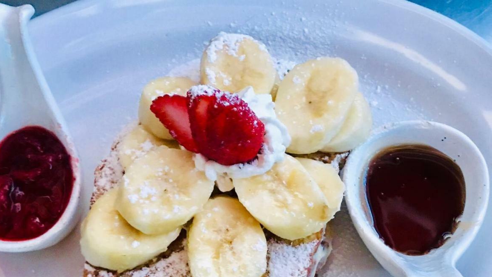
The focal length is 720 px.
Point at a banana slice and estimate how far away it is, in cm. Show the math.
Pixel: (118, 238)
Edge pixels: (81, 225), (160, 253)
Size in pixels = √((160 − 81)² + (253 − 225)²) = 84 px
True size ≈ 4.0 cm
Distance = focal length × true size ÷ size in pixels = 720 × 4.0 ÷ 84 = 34.3 cm
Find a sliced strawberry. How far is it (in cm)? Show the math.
Pixel: (225, 128)
Edge pixels: (188, 94), (255, 156)
Size in pixels = √((255 − 188)² + (156 − 94)²) = 91 px
True size ≈ 4.3 cm
Distance = focal length × true size ÷ size in pixels = 720 × 4.3 ÷ 91 = 34.0 cm
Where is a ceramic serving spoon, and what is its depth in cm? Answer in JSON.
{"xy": [435, 265], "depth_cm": 35.8}
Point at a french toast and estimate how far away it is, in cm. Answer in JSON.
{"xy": [225, 191], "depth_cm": 35.9}
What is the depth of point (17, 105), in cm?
39.6
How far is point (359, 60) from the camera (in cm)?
46.8
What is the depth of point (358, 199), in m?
0.39
